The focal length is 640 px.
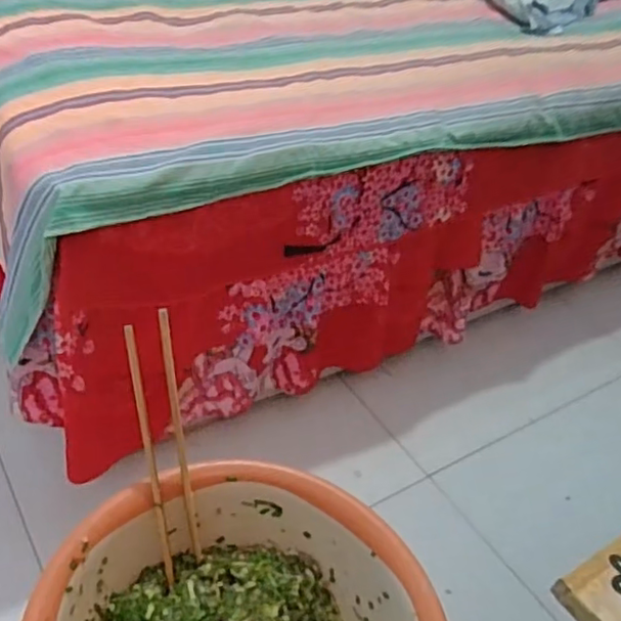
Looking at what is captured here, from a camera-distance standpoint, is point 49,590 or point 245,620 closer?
point 49,590

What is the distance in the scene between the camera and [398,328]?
1.141 meters

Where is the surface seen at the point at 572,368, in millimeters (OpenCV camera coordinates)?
(504, 116, 1281)

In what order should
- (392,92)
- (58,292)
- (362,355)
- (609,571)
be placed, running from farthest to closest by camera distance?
(362,355)
(392,92)
(58,292)
(609,571)

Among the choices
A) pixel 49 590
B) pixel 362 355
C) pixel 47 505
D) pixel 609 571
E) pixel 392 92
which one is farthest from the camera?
pixel 362 355

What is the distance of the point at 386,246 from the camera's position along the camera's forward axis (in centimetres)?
98.3

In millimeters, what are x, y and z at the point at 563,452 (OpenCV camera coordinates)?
(456, 261, 1188)

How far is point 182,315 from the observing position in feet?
2.702

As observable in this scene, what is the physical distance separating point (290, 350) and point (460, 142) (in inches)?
15.39

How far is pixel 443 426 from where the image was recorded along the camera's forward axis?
1191mm

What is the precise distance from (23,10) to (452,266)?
0.789 metres

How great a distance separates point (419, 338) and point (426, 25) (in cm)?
54.8

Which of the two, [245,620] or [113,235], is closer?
[245,620]

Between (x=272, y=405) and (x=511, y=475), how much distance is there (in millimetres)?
436

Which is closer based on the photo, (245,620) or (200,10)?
(245,620)

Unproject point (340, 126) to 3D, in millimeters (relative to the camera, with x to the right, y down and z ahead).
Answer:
(37, -245, 878)

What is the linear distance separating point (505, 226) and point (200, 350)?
1.943ft

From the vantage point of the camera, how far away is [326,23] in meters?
1.107

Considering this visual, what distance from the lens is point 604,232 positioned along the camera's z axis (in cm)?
137.3

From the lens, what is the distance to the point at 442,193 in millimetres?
995

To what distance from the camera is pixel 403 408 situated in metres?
1.178

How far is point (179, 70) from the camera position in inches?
34.38

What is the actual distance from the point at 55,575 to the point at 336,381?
77.2 cm
